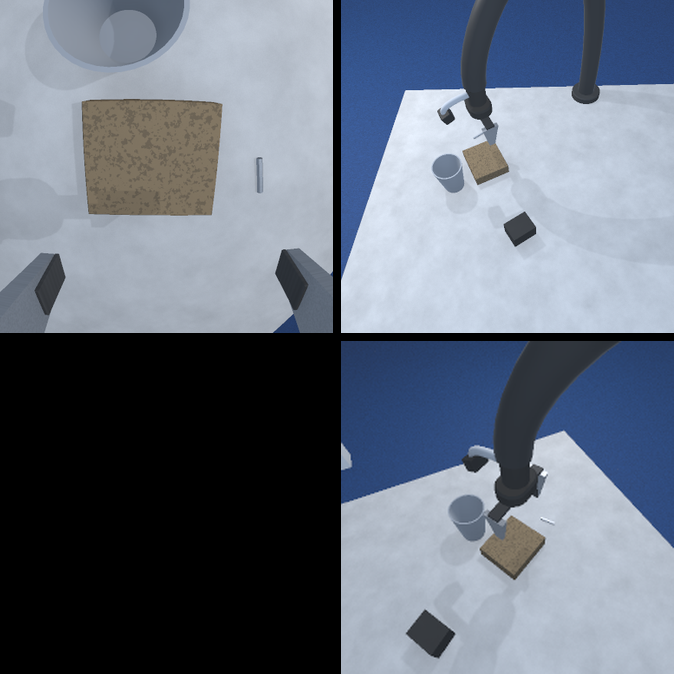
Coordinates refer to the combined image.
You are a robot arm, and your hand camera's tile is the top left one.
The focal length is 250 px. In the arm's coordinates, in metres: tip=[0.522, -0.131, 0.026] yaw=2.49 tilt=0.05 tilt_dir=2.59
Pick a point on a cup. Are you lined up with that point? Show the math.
Cup: at (114, 30)
Going straight down, the gripper lands at: (160, 179)
Error right in the image: about -0.035 m
Error up in the image: about 0.127 m
Image right, in the arm's axes = (cos(yaw), sin(yaw)) = (cos(2.49), sin(2.49)) = (-0.795, 0.606)
Image up, in the arm's axes = (-sin(yaw), cos(yaw)) = (-0.606, -0.795)
Move = error right * image right + error up * image up = -0.035 * (-0.795, 0.606) + 0.127 * (-0.606, -0.795) = (-0.049, -0.122) m
Target = tip + move = (0.522, -0.131) + (-0.049, -0.122) = (0.473, -0.253) m
Length of the move = sqrt((-0.049)^2 + (-0.122)^2) = 0.131 m
Lined up (within 0.02 m)? 0.131 >= 0.02, so no
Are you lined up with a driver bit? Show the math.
Driver bit: at (259, 175)
Going straight down, the gripper lands at: (160, 179)
Error right in the image: about 0.099 m
Error up in the image: about -0.009 m
Image right, in the arm's axes = (cos(yaw), sin(yaw)) = (cos(2.49), sin(2.49)) = (-0.795, 0.606)
Image up, in the arm's axes = (-sin(yaw), cos(yaw)) = (-0.606, -0.795)
Move = error right * image right + error up * image up = 0.099 * (-0.795, 0.606) + (-0.009) * (-0.606, -0.795) = (-0.073, 0.067) m
Target = tip + move = (0.522, -0.131) + (-0.073, 0.067) = (0.449, -0.064) m
Length of the move = sqrt((-0.073)^2 + 0.067^2) = 0.099 m
Lined up (within 0.02 m)? 0.099 >= 0.02, so no
